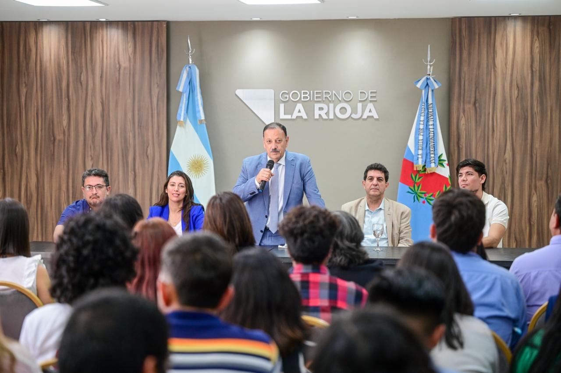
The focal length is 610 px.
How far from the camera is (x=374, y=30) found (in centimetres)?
749

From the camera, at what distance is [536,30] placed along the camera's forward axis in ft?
23.2

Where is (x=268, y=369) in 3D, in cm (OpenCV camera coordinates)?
(-3, 50, 169)

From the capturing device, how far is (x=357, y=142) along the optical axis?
7586 mm

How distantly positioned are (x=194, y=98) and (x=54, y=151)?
1906 mm

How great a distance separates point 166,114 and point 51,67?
1545 mm

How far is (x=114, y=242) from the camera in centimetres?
220

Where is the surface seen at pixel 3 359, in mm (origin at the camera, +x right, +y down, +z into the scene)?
(-576, 360, 1277)

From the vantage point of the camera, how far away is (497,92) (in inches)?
282

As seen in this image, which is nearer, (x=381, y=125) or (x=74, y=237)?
(x=74, y=237)

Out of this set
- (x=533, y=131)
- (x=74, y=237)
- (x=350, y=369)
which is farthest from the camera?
(x=533, y=131)

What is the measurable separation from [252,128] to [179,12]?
1.64m

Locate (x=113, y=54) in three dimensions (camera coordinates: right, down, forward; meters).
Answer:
(-2.07, -1.64, 7.61)

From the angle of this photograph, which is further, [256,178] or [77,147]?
[77,147]

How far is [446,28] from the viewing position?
24.2 ft

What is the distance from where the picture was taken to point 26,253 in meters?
3.29

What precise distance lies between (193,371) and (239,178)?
409 cm

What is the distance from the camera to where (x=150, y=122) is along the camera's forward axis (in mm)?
7613

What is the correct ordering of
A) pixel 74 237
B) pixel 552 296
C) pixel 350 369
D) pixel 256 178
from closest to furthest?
pixel 350 369
pixel 74 237
pixel 552 296
pixel 256 178

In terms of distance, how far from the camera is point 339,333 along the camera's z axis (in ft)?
3.08

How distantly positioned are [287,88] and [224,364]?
623cm

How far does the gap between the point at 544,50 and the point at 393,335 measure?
7.03 m

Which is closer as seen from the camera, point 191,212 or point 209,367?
point 209,367
